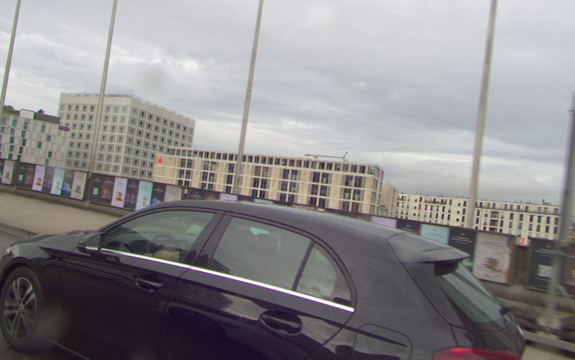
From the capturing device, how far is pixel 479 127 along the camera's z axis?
8.52 meters

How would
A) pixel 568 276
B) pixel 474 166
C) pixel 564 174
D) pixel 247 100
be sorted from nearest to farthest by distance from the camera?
pixel 564 174 → pixel 568 276 → pixel 474 166 → pixel 247 100

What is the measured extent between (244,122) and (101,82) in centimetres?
589

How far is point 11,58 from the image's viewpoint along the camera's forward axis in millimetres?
16221

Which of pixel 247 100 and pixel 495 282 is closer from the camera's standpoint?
pixel 495 282

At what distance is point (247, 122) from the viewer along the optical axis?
436 inches

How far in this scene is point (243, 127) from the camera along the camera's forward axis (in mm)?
11035

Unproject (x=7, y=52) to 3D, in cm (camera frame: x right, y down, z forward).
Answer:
(-1120, -491, 1610)

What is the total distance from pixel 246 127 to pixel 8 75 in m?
11.6

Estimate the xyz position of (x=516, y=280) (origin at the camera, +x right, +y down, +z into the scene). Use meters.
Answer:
(4.23, 1.80, 7.69)

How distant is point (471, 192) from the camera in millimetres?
8477

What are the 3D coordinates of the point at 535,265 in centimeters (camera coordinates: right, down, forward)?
(448, 149, 751)

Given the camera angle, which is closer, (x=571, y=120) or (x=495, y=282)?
(x=571, y=120)

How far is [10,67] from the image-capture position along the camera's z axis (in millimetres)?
16255

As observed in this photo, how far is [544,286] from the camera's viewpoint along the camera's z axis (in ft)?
24.3

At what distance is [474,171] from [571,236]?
4.09 meters

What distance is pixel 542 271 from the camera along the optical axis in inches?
294

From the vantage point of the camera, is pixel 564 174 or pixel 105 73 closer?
pixel 564 174

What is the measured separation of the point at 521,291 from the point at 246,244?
20.0 ft

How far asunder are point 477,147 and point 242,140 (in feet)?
18.7

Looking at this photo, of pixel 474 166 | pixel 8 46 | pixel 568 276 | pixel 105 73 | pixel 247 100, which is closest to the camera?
pixel 568 276

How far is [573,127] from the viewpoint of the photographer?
507cm

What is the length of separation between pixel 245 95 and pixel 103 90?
581 centimetres
